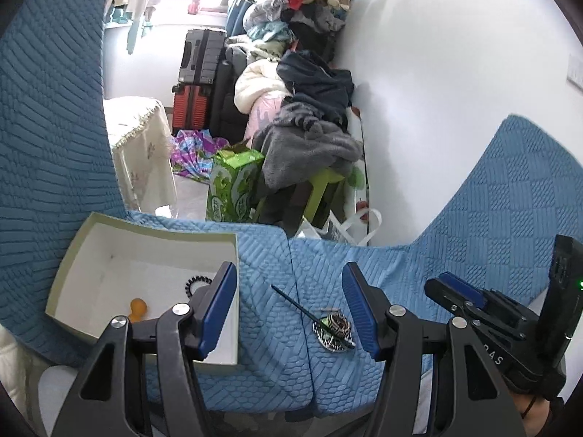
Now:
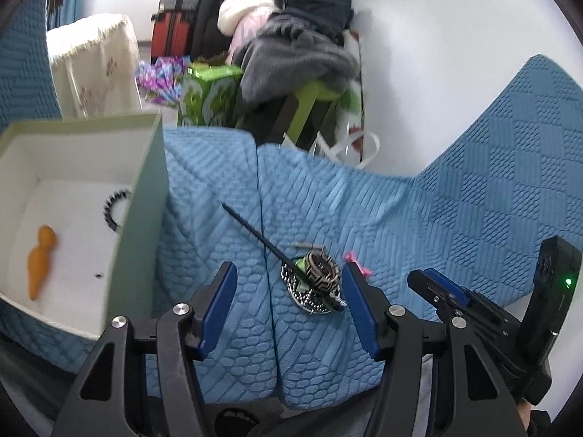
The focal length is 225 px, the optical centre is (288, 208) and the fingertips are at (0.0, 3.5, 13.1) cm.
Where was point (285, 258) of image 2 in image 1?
[314, 318]
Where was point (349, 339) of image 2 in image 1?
[359, 368]
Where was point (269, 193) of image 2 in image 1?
[300, 275]
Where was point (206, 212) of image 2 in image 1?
[261, 291]
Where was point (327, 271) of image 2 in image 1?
[342, 324]
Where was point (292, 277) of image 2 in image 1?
[320, 330]
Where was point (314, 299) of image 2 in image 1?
[334, 342]
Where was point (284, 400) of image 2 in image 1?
[317, 407]
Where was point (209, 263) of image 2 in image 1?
[267, 324]
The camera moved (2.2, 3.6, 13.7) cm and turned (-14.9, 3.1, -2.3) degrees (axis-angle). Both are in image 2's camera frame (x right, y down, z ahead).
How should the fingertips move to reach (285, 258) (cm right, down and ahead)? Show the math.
In image 1: (314, 318)
Lens distortion: too large to triangulate
Depth ~ 22.9 cm
Right of the camera = (x - centre x) * depth / focal length = (285 - 288) * 22.9 / 225 = -0.3 cm
Down from the camera = (y - centre y) * depth / focal length = (258 - 208) * 22.9 / 225 = 5.1 cm
From the fingertips = (right, down, depth) - fingertips = (-0.3, 5.1, 22.9) - (0.0, 3.5, 13.1) = (-0.3, 1.6, 9.8) cm
Between the fingers? no
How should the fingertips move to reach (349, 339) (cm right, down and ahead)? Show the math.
In image 1: (359, 368)
Lens distortion: too large to triangulate
Depth ~ 21.4 cm
Right of the camera ~ 6.8 cm
Down from the camera ~ 14.6 cm
From the fingertips = (right, down, depth) - fingertips = (6.8, 14.6, 21.4) - (0.0, 3.5, 13.1) = (6.8, 11.1, 8.3) cm
Between the fingers? no
